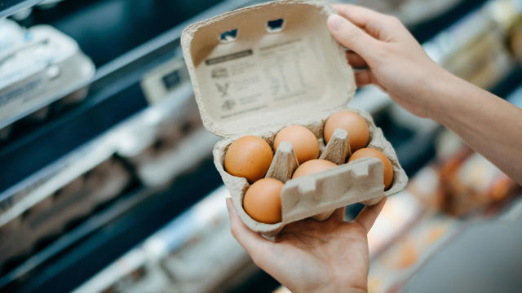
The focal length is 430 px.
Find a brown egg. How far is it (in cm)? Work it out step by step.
Position in the image: (249, 158)
Edge pixels: (224, 166), (271, 150)
Size in the image = √((271 − 224)² + (166 − 150)²) = 50 px
Real size ≈ 4.3 cm
Distance from the camera = focal length × real size / size in the image = 430 × 4.3 / 50 = 37.0 cm
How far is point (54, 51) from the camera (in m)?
0.401
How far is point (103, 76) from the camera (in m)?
0.419
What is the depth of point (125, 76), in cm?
43.3
